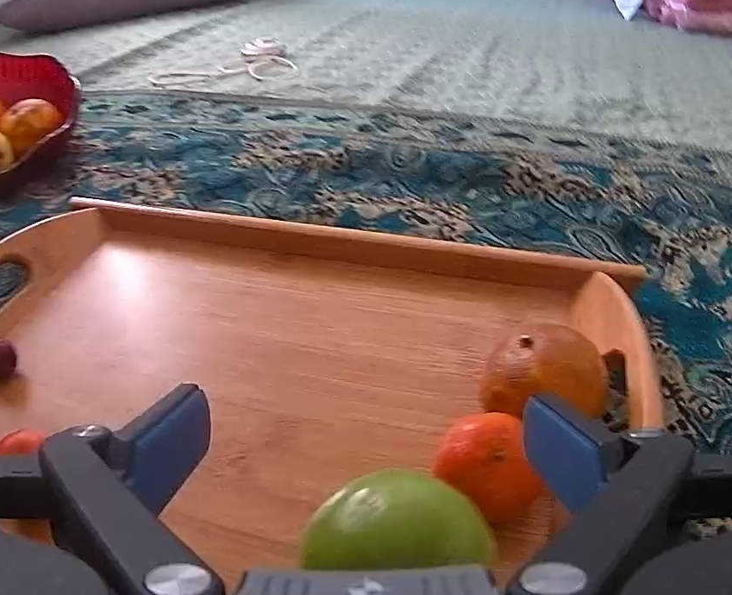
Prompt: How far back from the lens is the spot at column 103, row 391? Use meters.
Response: 0.293 m.

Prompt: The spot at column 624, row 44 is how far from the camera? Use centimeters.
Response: Maybe 92.6 cm.

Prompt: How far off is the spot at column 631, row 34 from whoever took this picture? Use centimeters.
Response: That's 98.2 cm.

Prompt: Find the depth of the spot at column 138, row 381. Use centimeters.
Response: It's roughly 29.9 cm from the lens.

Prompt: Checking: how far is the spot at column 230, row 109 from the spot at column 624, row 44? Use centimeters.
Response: Close to 66.5 cm.

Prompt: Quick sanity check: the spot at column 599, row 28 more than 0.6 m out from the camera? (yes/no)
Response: yes

